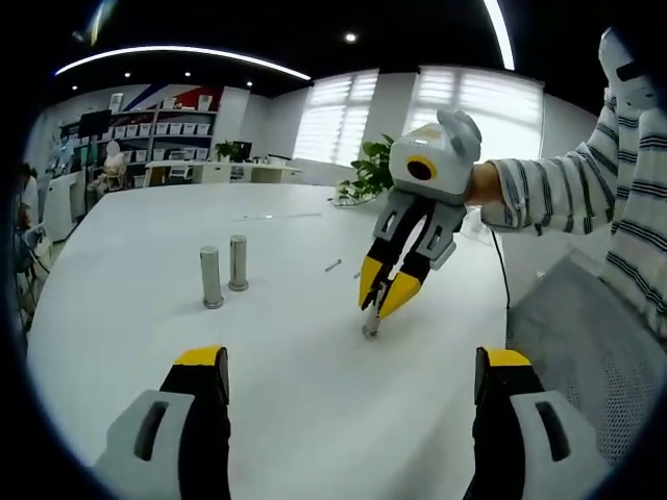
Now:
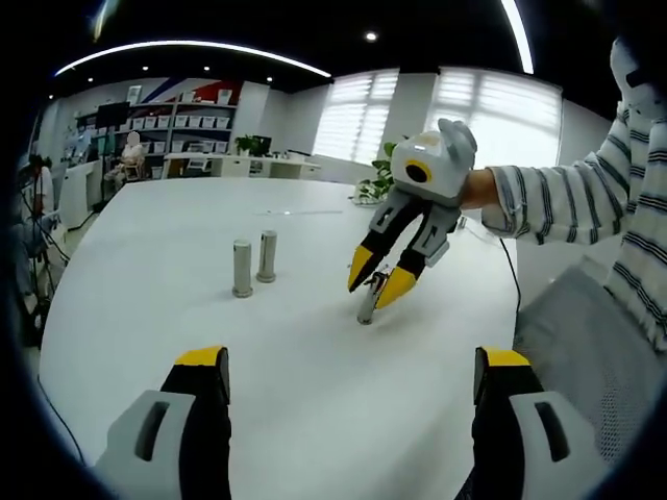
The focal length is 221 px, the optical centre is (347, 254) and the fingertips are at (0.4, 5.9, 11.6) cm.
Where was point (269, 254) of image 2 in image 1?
[239, 261]
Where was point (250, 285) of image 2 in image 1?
[221, 295]
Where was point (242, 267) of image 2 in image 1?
[211, 275]
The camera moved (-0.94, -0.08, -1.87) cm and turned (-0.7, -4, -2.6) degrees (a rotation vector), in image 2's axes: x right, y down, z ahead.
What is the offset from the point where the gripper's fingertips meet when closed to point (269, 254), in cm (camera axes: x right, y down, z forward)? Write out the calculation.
Same point in image 1: (239, 261)
Lens distortion: too large to triangulate
Estimated depth ≈ 26.0 cm
Right of the camera ≈ -9.6 cm
Down from the camera ≈ 0.0 cm
From the fingertips = (right, down, depth) − fingertips = (-9.6, 0.0, 26.0) − (0.4, 5.9, 11.6) = (-10.0, -5.9, 14.4) cm
Between the fingers? no
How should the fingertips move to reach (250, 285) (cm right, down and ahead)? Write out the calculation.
Same point in image 1: (221, 295)
Lens distortion: too large to triangulate
Estimated depth ≈ 23.9 cm
Right of the camera ≈ -11.3 cm
Down from the camera ≈ 3.7 cm
From the fingertips = (right, down, depth) − fingertips = (-11.3, 3.7, 23.9) − (0.4, 5.9, 11.6) = (-11.7, -2.2, 12.3) cm
Between the fingers? no
